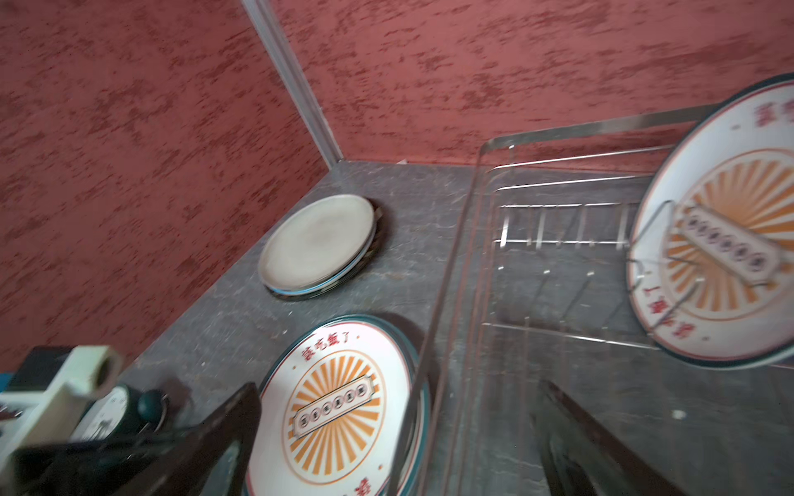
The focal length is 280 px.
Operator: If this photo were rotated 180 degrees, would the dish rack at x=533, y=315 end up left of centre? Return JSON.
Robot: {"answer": "yes"}
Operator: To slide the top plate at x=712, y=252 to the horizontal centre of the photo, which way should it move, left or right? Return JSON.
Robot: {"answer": "left"}
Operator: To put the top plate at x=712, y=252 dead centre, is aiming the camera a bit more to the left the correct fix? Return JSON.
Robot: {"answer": "no"}
